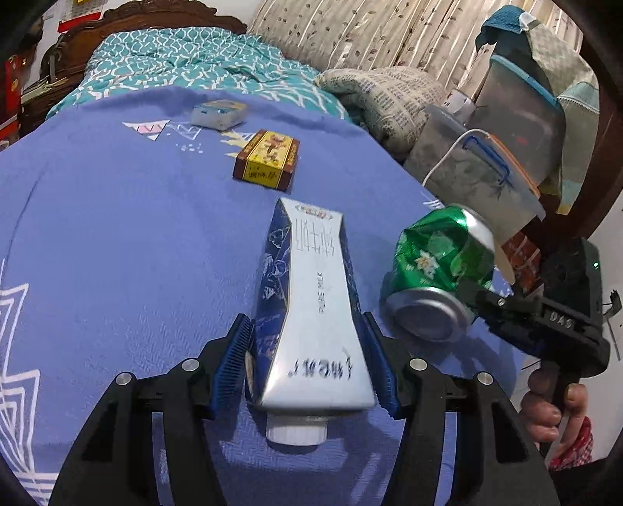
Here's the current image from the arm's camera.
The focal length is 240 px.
| the spot at pixel (449, 249) distance from lens | 0.129 m |
| Euclidean distance the spot at pixel (291, 231) to the spot at pixel (383, 68) | 1.095 m |
| the spot at pixel (291, 231) depth (from camera) | 0.133 m |
| distance camera to the spot at pixel (310, 177) | 0.286 m |
| range to the spot at pixel (316, 183) | 0.281 m |
| camera depth of the spot at pixel (120, 262) | 0.124 m |
| estimated depth of the spot at pixel (488, 231) | 0.122 m |
| range to the spot at pixel (383, 68) | 0.752 m |
